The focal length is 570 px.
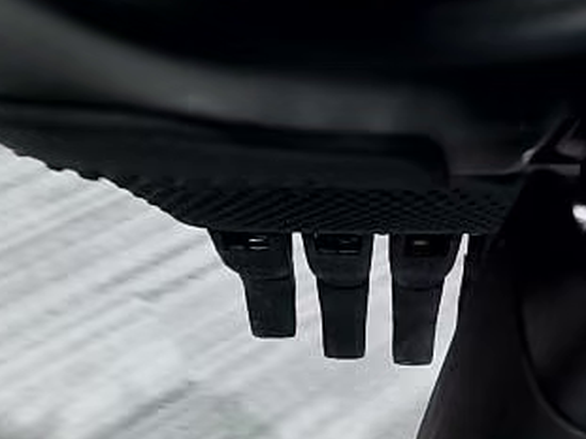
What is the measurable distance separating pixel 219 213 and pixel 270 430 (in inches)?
20.93

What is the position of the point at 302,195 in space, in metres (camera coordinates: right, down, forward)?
(0.002, -0.003, 0.081)

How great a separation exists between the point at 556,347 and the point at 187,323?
572mm

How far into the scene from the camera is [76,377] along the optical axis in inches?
22.28

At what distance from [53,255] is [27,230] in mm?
33

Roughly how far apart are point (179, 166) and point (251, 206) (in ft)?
0.06

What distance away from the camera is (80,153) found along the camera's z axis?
72mm

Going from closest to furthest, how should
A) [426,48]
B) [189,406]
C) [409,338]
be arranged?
1. [426,48]
2. [409,338]
3. [189,406]

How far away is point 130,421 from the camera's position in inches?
21.98

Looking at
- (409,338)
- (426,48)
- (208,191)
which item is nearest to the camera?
(426,48)

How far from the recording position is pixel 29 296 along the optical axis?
1.931 feet

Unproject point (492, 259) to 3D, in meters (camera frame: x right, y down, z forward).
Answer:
(0.023, 0.004, 0.063)

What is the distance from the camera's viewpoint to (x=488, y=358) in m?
0.06

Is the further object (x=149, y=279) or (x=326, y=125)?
(x=149, y=279)

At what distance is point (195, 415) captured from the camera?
1.869 feet

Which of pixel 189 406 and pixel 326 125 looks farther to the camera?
pixel 189 406

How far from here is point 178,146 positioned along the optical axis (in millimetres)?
66

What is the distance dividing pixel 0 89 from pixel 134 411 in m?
0.55

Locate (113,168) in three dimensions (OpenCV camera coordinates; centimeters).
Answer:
(-2.0, -0.5, 7.4)

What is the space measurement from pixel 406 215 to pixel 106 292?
1.840 feet

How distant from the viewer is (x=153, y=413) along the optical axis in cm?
56.5

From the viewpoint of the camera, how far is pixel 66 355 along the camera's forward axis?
57.3cm
